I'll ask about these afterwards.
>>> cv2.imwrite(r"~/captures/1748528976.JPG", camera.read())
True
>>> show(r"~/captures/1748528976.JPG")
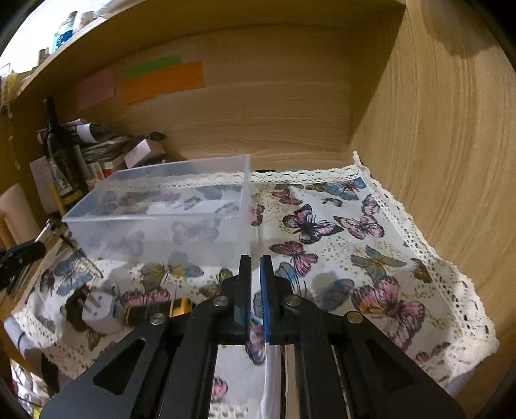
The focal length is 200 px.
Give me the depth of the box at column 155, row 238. 188 mm
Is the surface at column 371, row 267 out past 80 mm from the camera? Yep
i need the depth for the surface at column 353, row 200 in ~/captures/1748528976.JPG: 311 mm
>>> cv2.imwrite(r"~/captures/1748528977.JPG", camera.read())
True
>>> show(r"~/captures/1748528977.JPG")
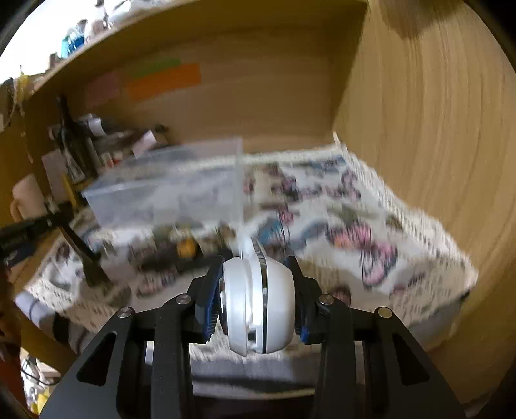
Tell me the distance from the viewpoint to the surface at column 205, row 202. 245 mm
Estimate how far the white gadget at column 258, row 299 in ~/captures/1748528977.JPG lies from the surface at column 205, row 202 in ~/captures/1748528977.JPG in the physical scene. 186 mm
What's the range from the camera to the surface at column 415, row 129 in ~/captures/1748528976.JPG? 176 mm
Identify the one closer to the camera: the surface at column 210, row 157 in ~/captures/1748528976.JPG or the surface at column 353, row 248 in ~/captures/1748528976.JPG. The surface at column 353, row 248 in ~/captures/1748528976.JPG
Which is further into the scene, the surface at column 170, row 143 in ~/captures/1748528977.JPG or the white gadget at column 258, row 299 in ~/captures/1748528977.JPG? The surface at column 170, row 143 in ~/captures/1748528977.JPG
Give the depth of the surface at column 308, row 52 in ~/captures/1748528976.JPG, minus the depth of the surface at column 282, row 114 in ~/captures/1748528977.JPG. -149 mm
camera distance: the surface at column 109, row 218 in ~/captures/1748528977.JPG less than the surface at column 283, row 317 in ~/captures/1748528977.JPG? Nope
